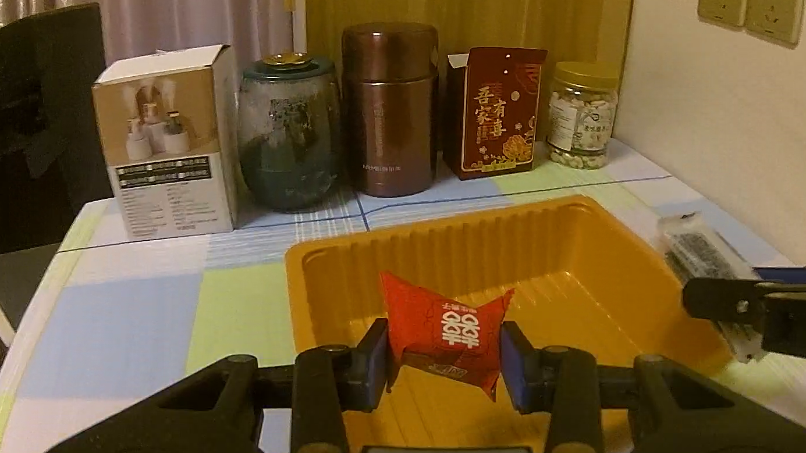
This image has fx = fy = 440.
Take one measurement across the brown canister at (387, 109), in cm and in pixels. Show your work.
Real span: about 10.2 cm
Edges: (343, 109), (433, 109)
Span in pixels = 433 - 343 = 90 px
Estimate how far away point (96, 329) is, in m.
0.281
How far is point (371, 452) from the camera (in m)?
0.061
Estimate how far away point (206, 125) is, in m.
0.364
